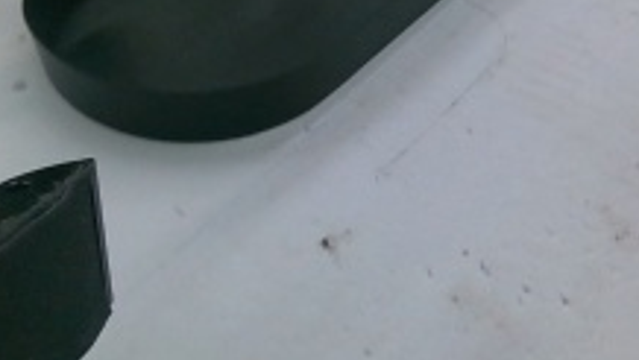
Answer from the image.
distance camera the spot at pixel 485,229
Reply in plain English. Depth: 0.247 meters.
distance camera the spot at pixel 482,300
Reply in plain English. Depth: 0.228 meters.
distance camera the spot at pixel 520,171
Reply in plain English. Depth: 0.265 meters.
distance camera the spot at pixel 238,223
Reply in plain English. Depth: 0.245 meters.
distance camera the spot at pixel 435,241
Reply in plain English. Depth: 0.243 meters.
